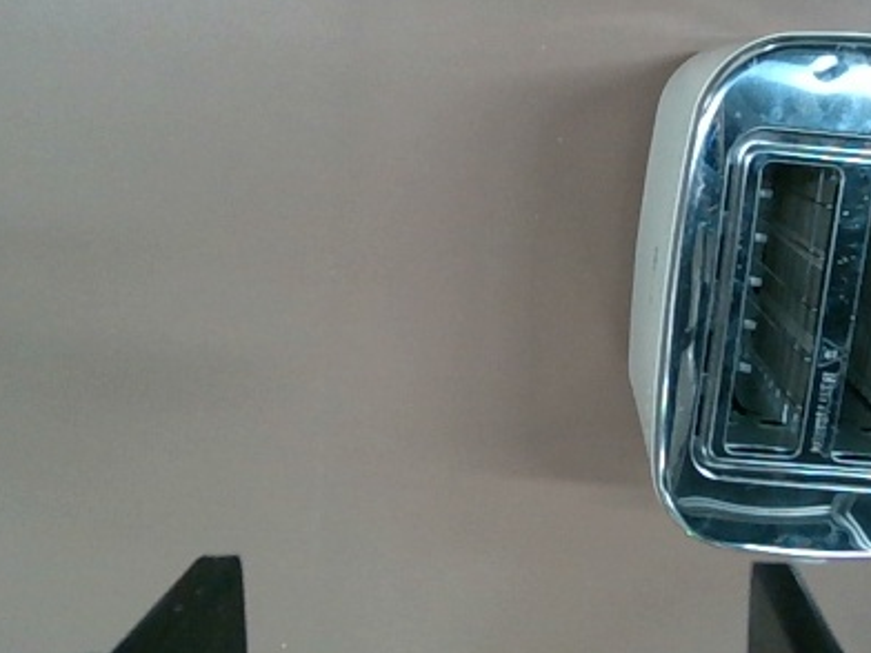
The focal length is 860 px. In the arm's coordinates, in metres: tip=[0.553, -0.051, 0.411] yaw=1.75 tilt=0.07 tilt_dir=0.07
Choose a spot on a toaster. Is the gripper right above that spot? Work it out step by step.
Toaster: pixel (834, 298)
Going straight down, the gripper lands at: (543, 240)
Offset right in the picture ≈ 0.134 m
Offset up in the picture ≈ 0.001 m
Picture right, in the arm's axes = (cos(yaw), sin(yaw)) = (cos(1.75), sin(1.75)) = (-0.178, 0.984)
Picture up, in the arm's axes = (-sin(yaw), cos(yaw)) = (-0.984, -0.178)
Move = offset right · picture right + offset up · picture up = 0.134 · (-0.178, 0.984) + 0.001 · (-0.984, -0.178) = (-0.025, 0.132) m
Target = tip + move = (0.553, -0.051) + (-0.025, 0.132) = (0.528, 0.081) m
Length of the move = √((-0.025)² + 0.132²) = 0.134 m
Lined up (within 0.02 m)? 0.134 ≥ 0.02, so no
